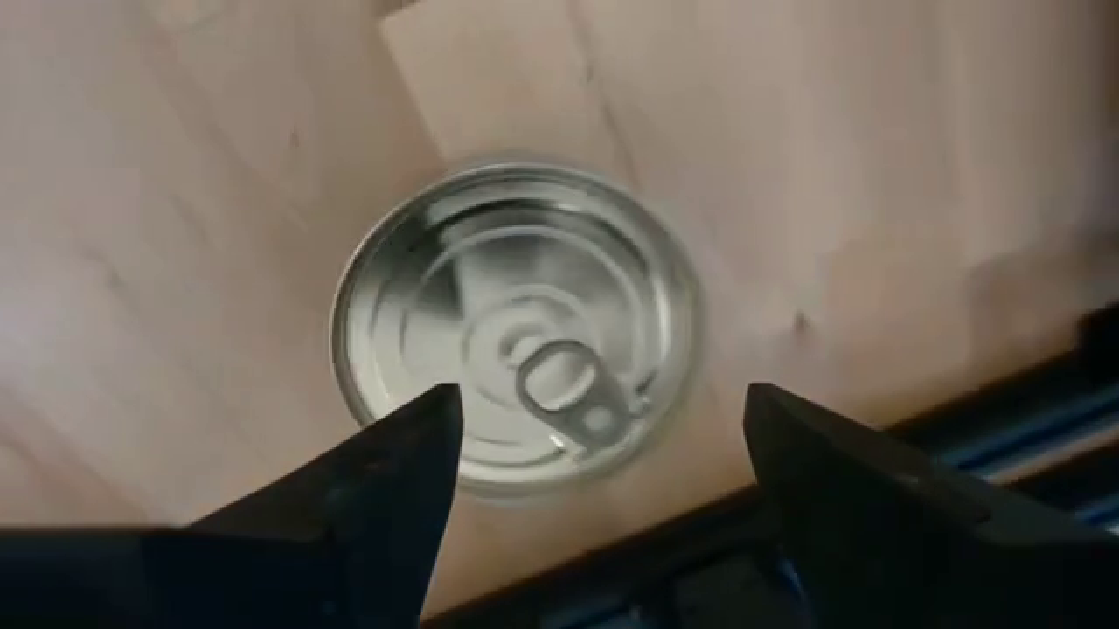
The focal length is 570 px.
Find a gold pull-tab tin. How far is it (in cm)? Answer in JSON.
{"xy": [516, 324], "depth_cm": 16.3}
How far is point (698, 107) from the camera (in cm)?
16.0
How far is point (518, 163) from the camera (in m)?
0.160
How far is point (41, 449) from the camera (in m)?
0.177
